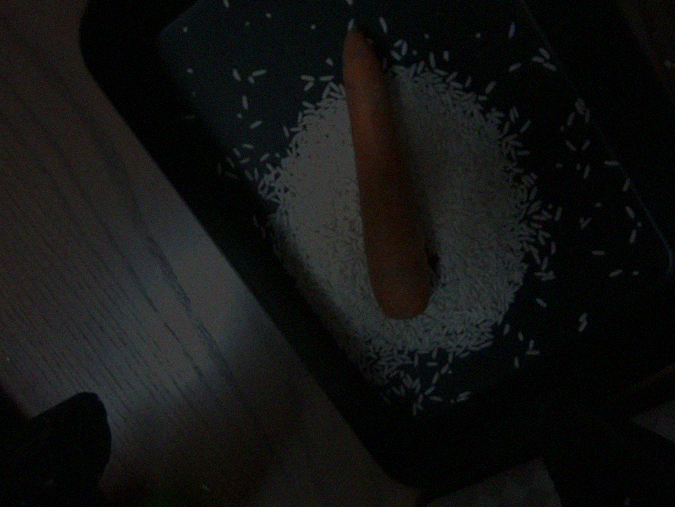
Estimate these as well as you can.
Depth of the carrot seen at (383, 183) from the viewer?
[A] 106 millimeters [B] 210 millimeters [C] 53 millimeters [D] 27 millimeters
B
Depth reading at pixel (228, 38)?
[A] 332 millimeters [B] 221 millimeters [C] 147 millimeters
B
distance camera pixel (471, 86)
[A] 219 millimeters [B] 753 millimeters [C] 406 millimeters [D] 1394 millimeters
A
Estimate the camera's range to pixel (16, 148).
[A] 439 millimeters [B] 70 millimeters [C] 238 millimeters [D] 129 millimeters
C
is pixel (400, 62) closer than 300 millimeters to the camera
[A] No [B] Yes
B
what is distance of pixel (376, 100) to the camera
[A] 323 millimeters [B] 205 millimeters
B
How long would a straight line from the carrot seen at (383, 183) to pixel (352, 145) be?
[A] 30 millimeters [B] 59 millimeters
A
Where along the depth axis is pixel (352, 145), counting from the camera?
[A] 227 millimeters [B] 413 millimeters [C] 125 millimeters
A
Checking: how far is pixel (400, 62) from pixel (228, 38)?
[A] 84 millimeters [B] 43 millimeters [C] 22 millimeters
A
